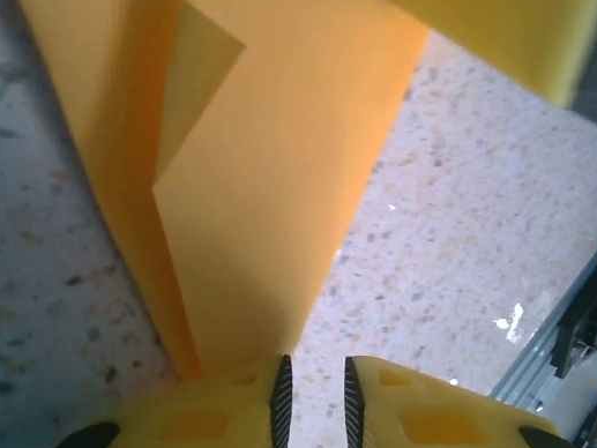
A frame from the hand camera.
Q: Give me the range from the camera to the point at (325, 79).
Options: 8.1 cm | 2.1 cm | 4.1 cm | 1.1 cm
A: 8.1 cm
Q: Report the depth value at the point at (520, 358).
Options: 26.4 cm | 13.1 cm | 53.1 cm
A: 26.4 cm
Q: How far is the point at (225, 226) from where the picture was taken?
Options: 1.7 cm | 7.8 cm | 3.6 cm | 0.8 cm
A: 7.8 cm
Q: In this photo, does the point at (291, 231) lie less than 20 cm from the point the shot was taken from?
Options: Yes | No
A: Yes
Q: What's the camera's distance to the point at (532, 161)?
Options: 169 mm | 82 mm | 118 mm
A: 169 mm
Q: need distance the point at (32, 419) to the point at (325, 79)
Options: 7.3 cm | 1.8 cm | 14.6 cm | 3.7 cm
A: 7.3 cm
